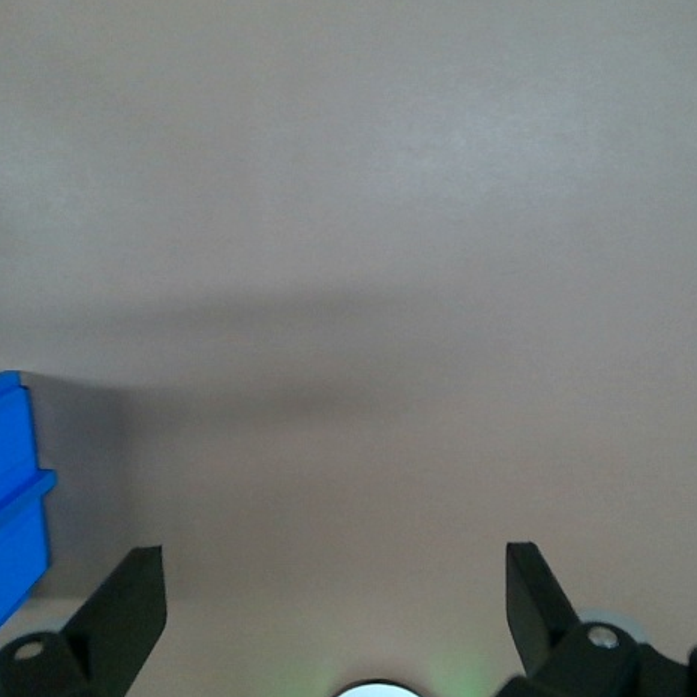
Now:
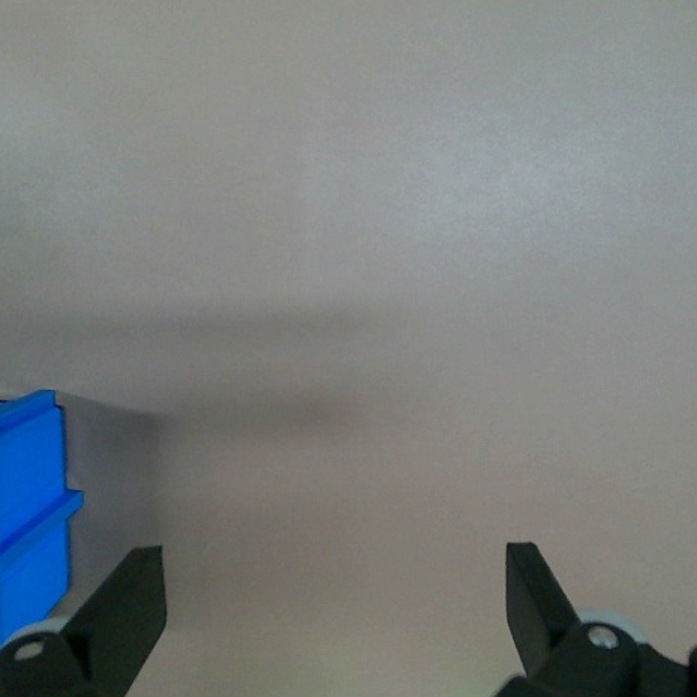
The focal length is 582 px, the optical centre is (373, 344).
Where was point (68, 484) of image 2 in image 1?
[39, 464]
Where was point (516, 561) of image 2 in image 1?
on the gripper
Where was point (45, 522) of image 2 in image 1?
[17, 501]
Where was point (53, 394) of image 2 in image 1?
[17, 375]
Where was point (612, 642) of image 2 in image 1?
on the gripper
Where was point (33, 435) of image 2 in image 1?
out of view
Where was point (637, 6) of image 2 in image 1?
out of view
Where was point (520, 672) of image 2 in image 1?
on the gripper
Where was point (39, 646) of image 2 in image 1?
on the gripper
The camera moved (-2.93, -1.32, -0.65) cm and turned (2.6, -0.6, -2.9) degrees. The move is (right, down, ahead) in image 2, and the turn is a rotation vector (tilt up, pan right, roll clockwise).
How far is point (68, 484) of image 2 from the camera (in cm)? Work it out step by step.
In image 1: (39, 464)
Lens distortion: small
Without the rotation = (39, 464) rotated by (-2.6, 0.6, 2.9) degrees = (38, 474)
Shift in x = 38 - 68 = -30 px
Pixels from centre = 38 - 373 = -335 px
Depth = (focal length * move right - pixels from centre * move ahead) / shift = (582 * (-2.93) - (-335) * (-0.65)) / (-30) = (-1705.26 - 217.75) / (-30) = -1923.01 / (-30) = 64.1 cm
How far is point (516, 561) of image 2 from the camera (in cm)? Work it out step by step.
In image 1: it moves with the camera, so can't triangulate
Depth: about 14.5 cm
